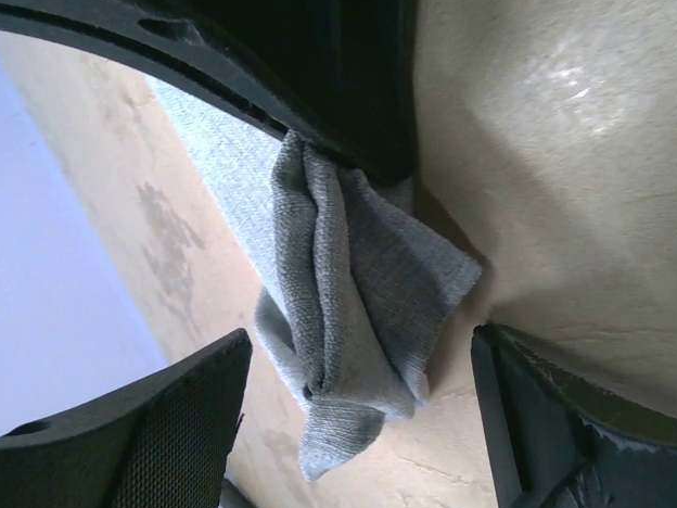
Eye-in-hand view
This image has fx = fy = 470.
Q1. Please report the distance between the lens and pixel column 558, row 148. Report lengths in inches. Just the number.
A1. 4.2

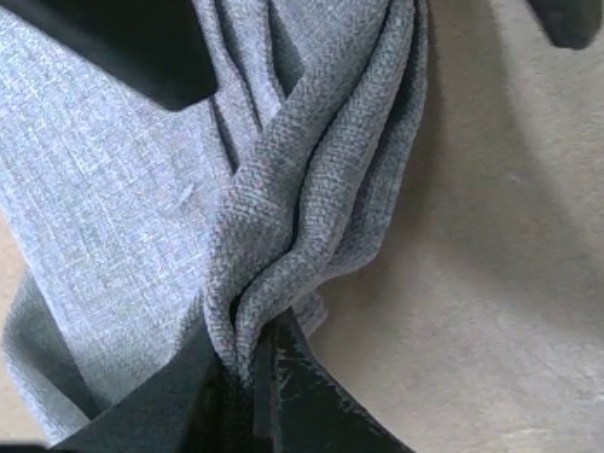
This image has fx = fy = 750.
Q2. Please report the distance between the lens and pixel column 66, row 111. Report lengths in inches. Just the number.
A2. 7.4

